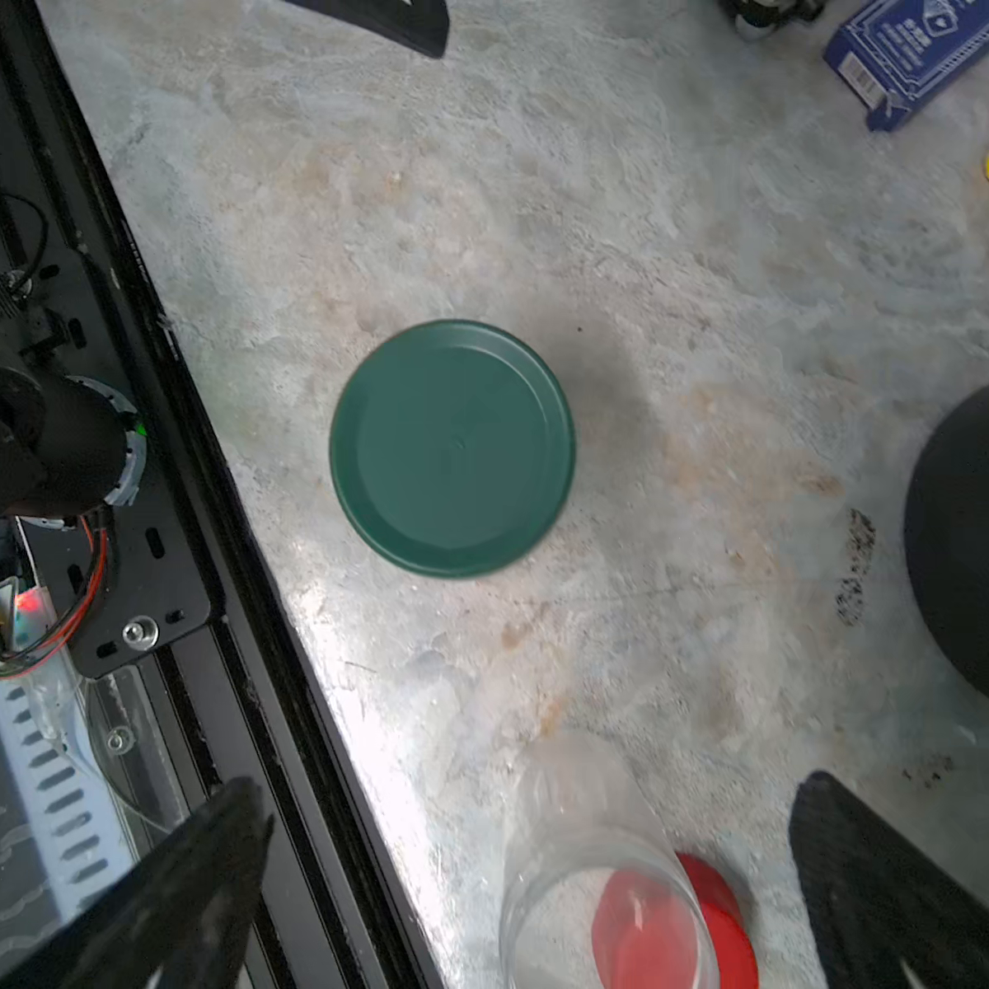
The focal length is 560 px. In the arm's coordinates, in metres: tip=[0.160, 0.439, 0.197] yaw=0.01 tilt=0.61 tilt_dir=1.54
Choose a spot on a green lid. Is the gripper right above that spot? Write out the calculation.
Green lid: at (450, 447)
Going straight down, the gripper lands at: (507, 654)
Offset right in the image: about -0.021 m
Offset up in the image: about 0.076 m
Image right, in the arm's axes = (cos(yaw), sin(yaw)) = (cos(0.01), sin(0.01)) = (1.000, 0.010)
Image up, in the arm's axes = (-sin(yaw), cos(yaw)) = (-0.010, 1.000)
Move = offset right * image right + offset up * image up = -0.021 * (1.000, 0.010) + 0.076 * (-0.010, 1.000) = (-0.022, 0.076) m
New position = tip + move = (0.160, 0.439) + (-0.022, 0.076) = (0.138, 0.515) m
Length of the move = sqrt((-0.022)^2 + 0.076^2) = 0.079 m
Lined up (within 0.02 m)? 0.079 >= 0.02, so no
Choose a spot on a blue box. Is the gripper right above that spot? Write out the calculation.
Blue box: at (901, 49)
Going straight down, the gripper lands at: (507, 654)
Offset right in the image: about 0.210 m
Offset up in the image: about 0.305 m
Image right, in the arm's axes = (cos(yaw), sin(yaw)) = (cos(0.01), sin(0.01)) = (1.000, 0.010)
Image up, in the arm's axes = (-sin(yaw), cos(yaw)) = (-0.010, 1.000)
Move = offset right * image right + offset up * image up = 0.210 * (1.000, 0.010) + 0.305 * (-0.010, 1.000) = (0.207, 0.307) m
New position = tip + move = (0.160, 0.439) + (0.207, 0.307) = (0.367, 0.746) m
Length of the move = sqrt(0.207^2 + 0.307^2) = 0.370 m
Lined up (within 0.02 m)? 0.370 >= 0.02, so no
